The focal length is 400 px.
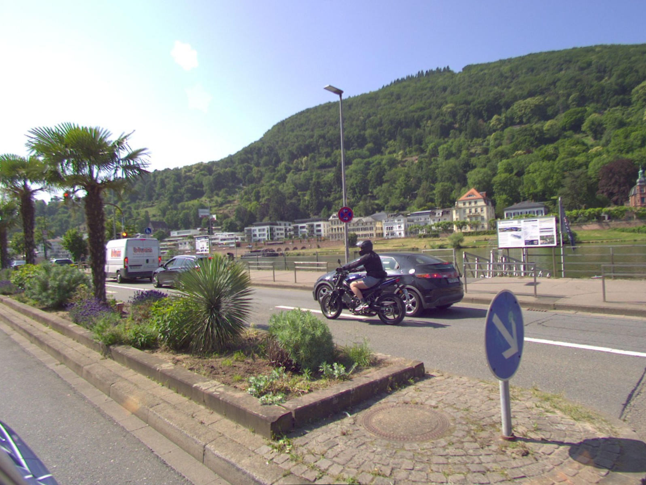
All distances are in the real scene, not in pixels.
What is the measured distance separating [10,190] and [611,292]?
17909 mm

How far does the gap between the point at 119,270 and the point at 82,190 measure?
51.0 feet

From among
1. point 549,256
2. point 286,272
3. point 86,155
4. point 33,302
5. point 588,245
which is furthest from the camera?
point 286,272

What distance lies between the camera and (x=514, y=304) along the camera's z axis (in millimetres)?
10131

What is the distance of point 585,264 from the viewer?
13149 mm

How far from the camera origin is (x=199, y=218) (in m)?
28.8

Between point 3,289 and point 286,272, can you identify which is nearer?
point 3,289

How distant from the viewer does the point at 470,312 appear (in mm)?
9558

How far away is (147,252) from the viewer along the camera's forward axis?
75.3 ft

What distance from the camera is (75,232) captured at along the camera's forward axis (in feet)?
160

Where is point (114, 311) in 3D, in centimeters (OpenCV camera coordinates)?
(-477, 152, 934)

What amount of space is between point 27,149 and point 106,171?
1504mm

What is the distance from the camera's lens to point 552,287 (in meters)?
12.0

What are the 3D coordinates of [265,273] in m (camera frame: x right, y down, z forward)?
(-3.58, 1.86, 25.33)

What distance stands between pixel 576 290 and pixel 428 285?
20.4 feet

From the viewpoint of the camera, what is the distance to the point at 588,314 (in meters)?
8.76

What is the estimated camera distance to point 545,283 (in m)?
12.7

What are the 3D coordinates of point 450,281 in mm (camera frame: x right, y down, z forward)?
(2863, 850, 8975)

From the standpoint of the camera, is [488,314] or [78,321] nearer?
[78,321]

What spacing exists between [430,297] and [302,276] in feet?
46.9

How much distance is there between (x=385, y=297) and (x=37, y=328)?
21.8ft

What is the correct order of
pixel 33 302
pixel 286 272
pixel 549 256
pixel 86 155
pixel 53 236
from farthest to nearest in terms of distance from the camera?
pixel 53 236 → pixel 286 272 → pixel 549 256 → pixel 33 302 → pixel 86 155

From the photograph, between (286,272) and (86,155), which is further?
(286,272)
